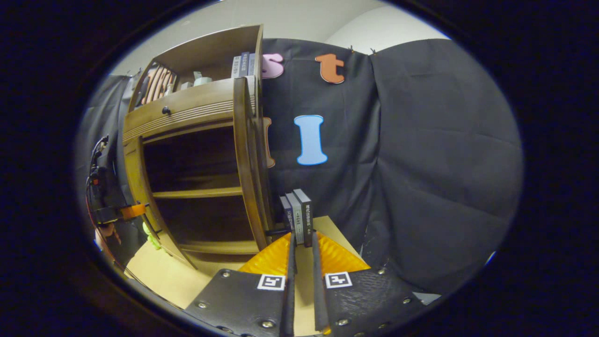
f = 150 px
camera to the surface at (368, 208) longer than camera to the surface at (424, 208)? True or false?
true

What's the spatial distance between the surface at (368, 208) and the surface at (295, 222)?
Estimated: 0.692 m.

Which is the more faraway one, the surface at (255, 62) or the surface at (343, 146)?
The surface at (343, 146) is the farther one.

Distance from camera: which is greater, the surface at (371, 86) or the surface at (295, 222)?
The surface at (371, 86) is the more distant one.

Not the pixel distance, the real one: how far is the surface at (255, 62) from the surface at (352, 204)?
1.012 m or so.

